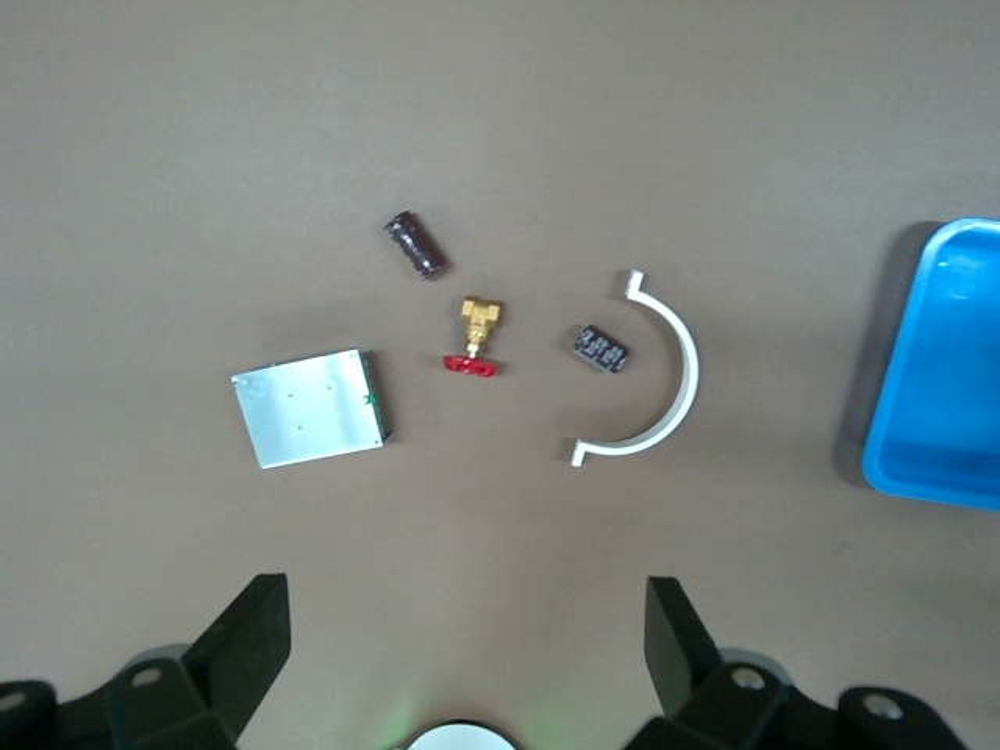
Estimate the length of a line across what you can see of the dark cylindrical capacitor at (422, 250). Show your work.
Real size ≈ 6.4 cm
Edge pixels: (395, 216), (439, 272)
Apparent size = √((439 − 395)² + (272 − 216)²) = 71 px
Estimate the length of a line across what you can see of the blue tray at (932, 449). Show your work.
Real size ≈ 24.8 cm
Edge pixels: (931, 238), (931, 499)
Apparent size = 499 − 238 = 261 px
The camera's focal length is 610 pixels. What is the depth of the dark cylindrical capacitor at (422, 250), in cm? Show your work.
Distance from the camera = focal length × real size / apparent size = 610 × 6.4 / 71 = 55.0 cm
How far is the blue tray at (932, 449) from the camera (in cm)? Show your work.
Distance from the camera = focal length × real size / apparent size = 610 × 24.8 / 261 = 58.0 cm
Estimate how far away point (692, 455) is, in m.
0.62
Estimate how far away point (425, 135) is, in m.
0.56
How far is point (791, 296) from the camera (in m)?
0.58
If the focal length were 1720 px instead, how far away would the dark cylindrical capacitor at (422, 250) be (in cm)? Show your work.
Distance from the camera = focal length × real size / apparent size = 1720 × 6.4 / 71 = 155.0 cm
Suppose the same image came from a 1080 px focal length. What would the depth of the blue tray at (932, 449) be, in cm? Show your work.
Distance from the camera = focal length × real size / apparent size = 1080 × 24.8 / 261 = 102.6 cm
